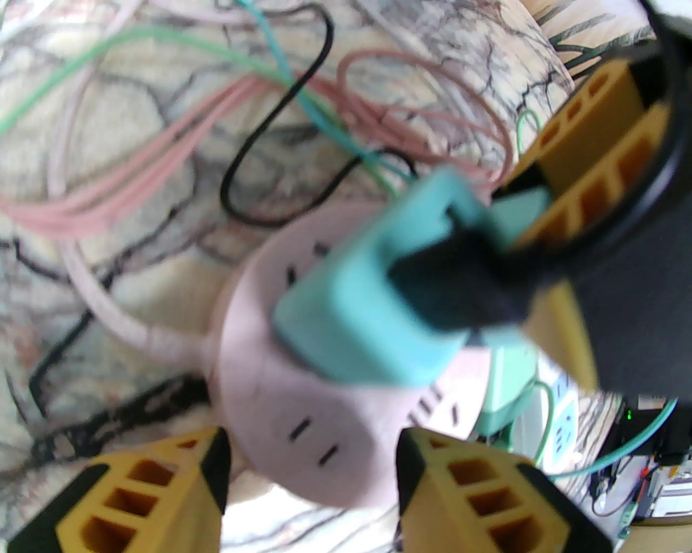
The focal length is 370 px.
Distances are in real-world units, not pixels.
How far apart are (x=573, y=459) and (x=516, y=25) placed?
1.655ft

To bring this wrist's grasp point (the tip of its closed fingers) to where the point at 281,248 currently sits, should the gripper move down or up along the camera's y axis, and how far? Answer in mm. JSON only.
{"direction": "up", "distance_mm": 50}

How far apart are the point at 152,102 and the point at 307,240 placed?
84mm

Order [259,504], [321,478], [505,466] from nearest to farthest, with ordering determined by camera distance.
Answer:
[505,466] < [321,478] < [259,504]

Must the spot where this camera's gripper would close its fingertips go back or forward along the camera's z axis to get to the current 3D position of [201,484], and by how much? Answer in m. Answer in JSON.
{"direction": "back", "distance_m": 0.025}

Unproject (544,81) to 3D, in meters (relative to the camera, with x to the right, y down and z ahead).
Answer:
(0.271, -0.217, 0.311)

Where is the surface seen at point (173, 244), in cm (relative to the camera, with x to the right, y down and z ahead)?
(-4.7, -0.7, 11.4)

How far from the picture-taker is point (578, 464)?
0.705 feet

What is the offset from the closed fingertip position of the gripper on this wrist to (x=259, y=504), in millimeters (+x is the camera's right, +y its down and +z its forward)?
(-15, 41, 16)

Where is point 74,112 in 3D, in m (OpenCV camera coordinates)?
(-0.091, -0.058, 0.103)

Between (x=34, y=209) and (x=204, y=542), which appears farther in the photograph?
(x=34, y=209)

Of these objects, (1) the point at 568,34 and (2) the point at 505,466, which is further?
(1) the point at 568,34

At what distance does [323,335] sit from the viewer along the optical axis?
63 mm

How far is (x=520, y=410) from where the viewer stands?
140 mm

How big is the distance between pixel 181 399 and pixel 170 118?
10.1 cm

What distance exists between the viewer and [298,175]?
0.457ft

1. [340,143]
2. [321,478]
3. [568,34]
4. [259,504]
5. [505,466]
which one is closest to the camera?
[505,466]

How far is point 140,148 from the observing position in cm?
11.3

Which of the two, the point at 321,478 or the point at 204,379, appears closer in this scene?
the point at 321,478

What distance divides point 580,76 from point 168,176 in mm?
684

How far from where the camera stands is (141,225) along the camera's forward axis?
4.32 inches

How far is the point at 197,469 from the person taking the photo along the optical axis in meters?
0.067

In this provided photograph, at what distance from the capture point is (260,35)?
0.476 feet

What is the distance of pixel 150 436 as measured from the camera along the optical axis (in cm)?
9.8

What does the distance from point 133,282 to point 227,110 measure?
0.076m

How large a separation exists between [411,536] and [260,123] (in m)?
0.149

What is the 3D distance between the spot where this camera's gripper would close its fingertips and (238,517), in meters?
0.052
